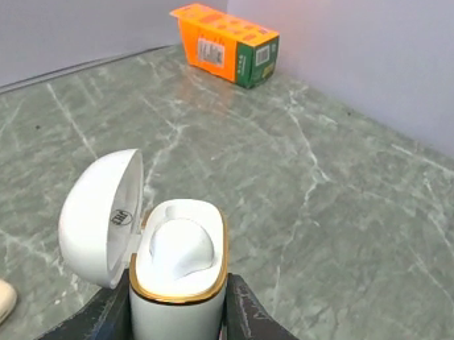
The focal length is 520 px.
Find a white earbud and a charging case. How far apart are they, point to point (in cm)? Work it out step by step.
White earbud: pixel (181, 243), depth: about 11.8 cm
Charging case: pixel (107, 239), depth: about 11.7 cm
Difference across the image: about 1.7 cm
Depth difference = 11.8 - 11.7 = 0.1 cm
Total distance = sqrt(difference across the image^2 + depth difference^2) = sqrt(1.7^2 + 0.1^2) = 1.7 cm
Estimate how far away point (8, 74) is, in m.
0.721
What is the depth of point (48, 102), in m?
0.690
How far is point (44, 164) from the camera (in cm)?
58.7
